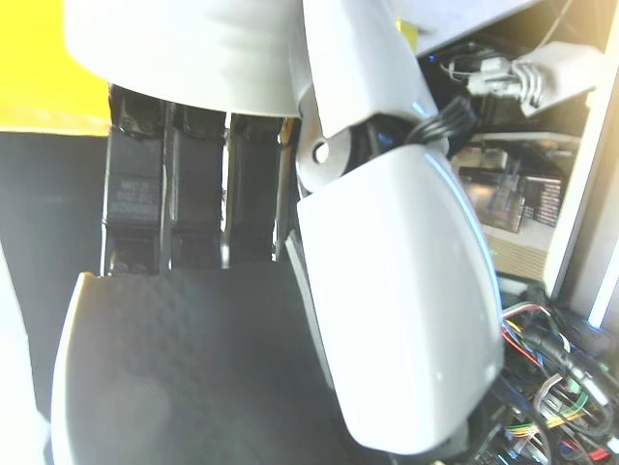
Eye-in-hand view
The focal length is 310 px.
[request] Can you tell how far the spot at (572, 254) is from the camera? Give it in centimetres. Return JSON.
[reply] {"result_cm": 42.6}
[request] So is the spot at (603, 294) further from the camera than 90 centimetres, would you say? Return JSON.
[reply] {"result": false}
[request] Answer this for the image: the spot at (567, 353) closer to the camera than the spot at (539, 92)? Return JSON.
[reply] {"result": true}
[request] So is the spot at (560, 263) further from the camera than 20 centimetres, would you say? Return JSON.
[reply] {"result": true}
